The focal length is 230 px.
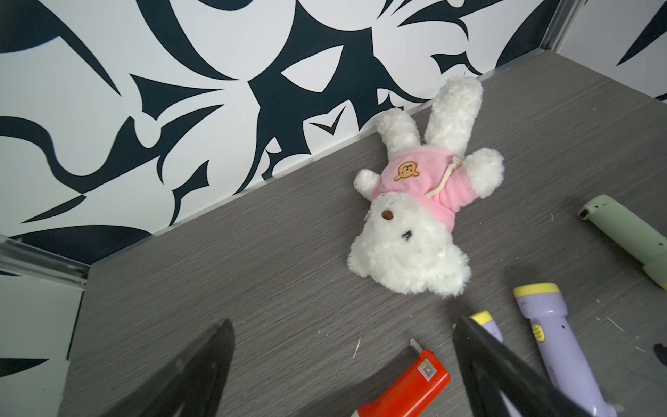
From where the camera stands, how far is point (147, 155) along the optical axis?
1.273ft

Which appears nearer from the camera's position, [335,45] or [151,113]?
[151,113]

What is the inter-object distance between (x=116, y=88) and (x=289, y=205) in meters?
0.292

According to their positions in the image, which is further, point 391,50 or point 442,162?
point 391,50

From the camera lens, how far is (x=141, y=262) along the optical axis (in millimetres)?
455

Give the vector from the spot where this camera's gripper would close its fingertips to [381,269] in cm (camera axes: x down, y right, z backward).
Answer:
(2.7, 5.1, -18.6)

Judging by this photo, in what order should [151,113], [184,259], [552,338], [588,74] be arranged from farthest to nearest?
[588,74] > [184,259] > [151,113] > [552,338]

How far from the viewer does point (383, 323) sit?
322mm

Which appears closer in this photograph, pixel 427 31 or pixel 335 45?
pixel 335 45

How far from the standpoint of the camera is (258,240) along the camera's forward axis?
430 mm

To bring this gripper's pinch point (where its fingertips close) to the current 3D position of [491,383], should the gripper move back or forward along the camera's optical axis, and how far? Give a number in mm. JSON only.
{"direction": "back", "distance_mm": 19}

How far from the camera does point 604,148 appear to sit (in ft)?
1.316

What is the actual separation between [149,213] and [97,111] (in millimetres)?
197

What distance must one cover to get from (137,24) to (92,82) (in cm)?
9.6

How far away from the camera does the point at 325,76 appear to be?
43.1 cm

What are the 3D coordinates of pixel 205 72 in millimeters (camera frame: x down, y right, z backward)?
(-179, -201, -347)

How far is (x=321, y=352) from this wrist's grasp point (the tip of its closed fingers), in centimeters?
26.4

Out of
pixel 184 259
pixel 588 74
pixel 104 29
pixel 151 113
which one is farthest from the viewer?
pixel 588 74

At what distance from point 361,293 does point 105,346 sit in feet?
1.385

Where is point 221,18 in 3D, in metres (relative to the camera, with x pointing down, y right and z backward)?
(-0.230, -0.161, -0.315)

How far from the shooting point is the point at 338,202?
44.0 centimetres

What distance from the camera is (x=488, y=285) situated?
1.060ft

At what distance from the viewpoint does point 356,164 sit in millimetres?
485

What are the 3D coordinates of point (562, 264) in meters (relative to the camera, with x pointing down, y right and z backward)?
(0.083, 0.307, -0.321)

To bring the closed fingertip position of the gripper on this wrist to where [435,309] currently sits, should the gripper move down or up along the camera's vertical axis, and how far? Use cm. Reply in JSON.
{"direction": "down", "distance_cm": 9.0}

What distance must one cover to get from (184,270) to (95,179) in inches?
7.69

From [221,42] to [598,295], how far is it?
23.45 inches
